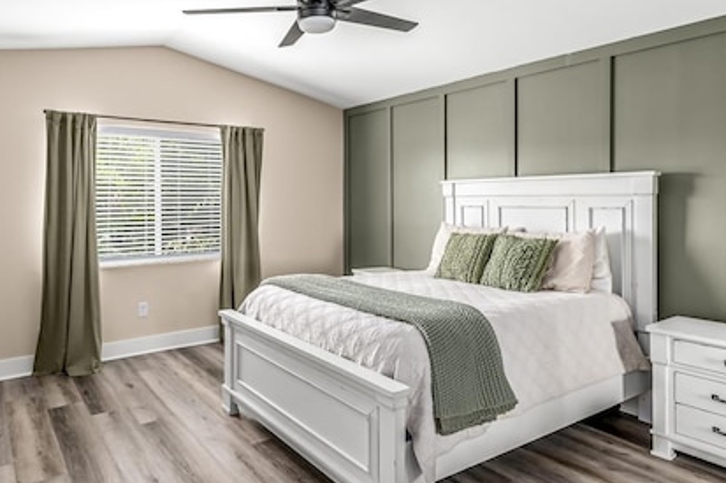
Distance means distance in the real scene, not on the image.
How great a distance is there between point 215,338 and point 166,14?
9.57ft

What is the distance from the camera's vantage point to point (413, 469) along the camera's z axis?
2.36 metres

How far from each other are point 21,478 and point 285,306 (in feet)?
5.13

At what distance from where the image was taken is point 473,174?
4.64 metres

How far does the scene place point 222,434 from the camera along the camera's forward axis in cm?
318

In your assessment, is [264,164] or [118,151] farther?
[264,164]

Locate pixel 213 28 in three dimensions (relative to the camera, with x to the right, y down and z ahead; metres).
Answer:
(-1.15, -1.63, 3.97)

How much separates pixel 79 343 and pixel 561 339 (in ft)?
11.3

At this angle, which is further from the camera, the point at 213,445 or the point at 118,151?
the point at 118,151

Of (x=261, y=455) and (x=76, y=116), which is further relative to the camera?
(x=76, y=116)

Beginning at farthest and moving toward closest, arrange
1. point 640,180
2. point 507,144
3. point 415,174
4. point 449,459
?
point 415,174, point 507,144, point 640,180, point 449,459

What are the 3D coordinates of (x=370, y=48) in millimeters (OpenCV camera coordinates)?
(44, -1500, 4149)

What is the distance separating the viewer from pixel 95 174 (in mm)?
4275

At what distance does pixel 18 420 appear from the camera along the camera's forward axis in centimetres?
326

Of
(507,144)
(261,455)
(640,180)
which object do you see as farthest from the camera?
(507,144)

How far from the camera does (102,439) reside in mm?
3057

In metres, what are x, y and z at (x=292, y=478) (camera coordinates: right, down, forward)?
(-0.36, 1.16, 2.74)

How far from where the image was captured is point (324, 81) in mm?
5049

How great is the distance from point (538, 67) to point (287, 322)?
264 cm

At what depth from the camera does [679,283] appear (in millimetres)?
3549

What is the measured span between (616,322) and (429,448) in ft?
5.64

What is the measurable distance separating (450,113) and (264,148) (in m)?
1.80

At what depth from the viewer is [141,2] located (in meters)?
3.27
